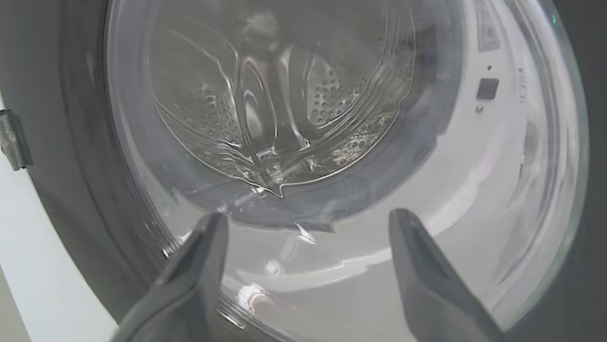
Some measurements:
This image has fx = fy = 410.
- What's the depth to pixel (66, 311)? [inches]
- 17.9 inches
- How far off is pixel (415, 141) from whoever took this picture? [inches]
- 18.1 inches
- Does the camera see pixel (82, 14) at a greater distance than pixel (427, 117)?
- no
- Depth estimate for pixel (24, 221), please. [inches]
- 15.7 inches
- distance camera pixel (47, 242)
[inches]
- 16.2 inches
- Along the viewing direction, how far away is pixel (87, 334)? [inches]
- 18.7 inches
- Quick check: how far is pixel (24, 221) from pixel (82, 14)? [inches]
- 8.3 inches
